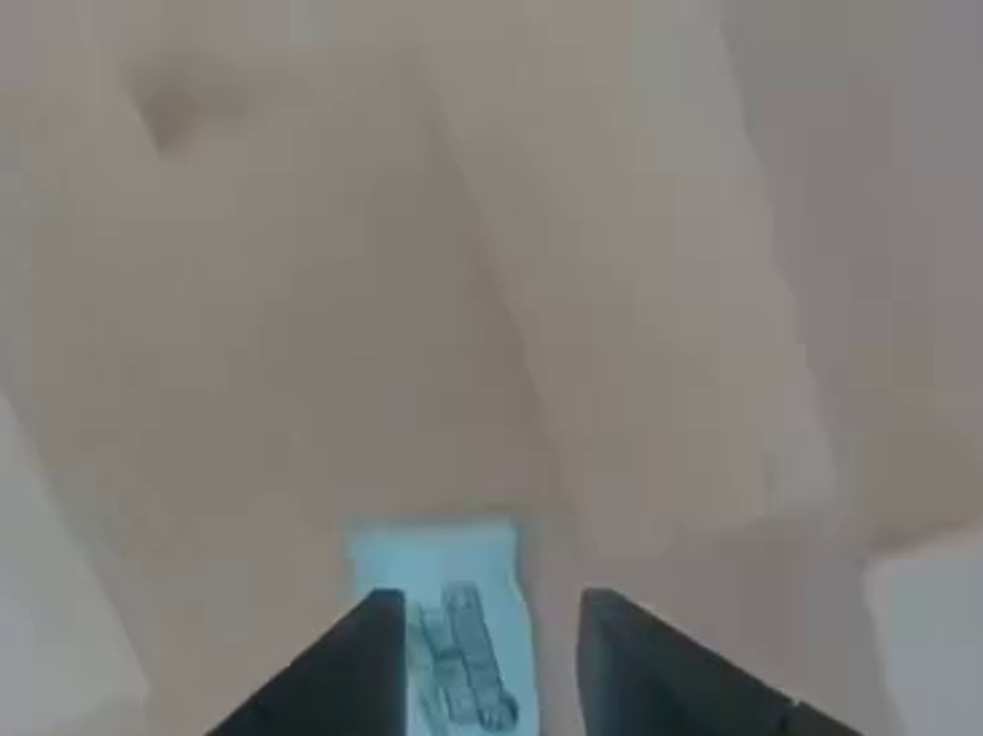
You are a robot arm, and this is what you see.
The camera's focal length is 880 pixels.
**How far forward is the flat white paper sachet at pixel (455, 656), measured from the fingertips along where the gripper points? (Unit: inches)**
2.3

